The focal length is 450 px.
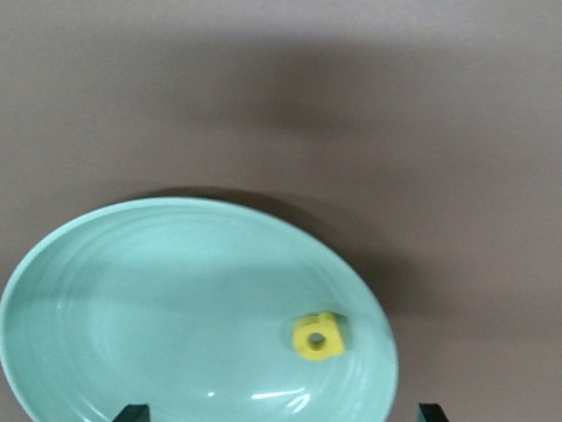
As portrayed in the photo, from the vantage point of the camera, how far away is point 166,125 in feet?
0.662

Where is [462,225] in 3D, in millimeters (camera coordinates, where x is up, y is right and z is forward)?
(-7, 86, 209)

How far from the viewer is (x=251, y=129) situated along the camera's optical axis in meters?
0.200

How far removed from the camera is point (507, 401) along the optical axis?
0.819 ft

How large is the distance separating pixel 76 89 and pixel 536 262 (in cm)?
22.6

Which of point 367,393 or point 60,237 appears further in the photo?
point 367,393

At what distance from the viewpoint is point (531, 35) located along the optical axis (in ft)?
0.578

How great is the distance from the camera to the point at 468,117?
0.624ft

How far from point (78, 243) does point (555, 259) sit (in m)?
0.228

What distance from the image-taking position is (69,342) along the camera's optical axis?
242 mm

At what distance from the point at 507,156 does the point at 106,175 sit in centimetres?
18.1

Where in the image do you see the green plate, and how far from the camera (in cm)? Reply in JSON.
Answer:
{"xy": [113, 307], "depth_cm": 23.7}

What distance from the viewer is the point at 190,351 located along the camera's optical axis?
0.245 m

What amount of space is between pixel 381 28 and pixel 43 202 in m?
0.171

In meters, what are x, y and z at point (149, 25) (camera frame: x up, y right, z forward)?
(0.073, -0.051, 0.187)

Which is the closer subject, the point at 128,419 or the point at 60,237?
the point at 128,419

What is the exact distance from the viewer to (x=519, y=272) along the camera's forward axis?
217mm

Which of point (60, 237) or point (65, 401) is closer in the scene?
point (60, 237)
